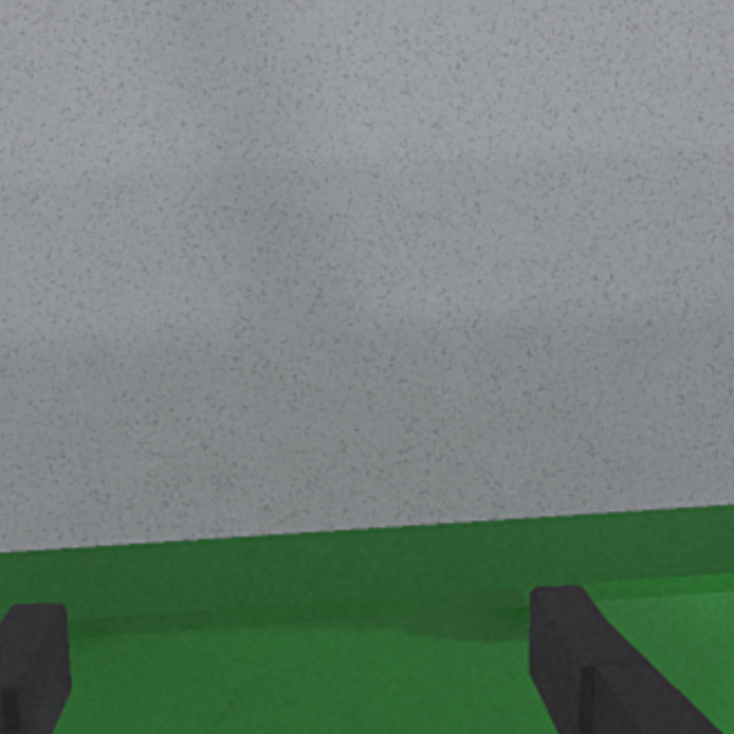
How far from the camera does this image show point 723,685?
5.16 inches

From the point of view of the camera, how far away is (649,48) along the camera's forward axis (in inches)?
31.57

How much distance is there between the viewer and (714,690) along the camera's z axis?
0.430 feet

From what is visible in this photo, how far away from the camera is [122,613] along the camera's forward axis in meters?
0.120

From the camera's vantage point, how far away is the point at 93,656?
0.118 m

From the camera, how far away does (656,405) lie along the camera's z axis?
2.925 feet

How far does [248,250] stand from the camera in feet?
2.629

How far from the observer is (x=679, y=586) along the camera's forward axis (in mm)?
127

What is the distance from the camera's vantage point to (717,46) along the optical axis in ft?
2.656
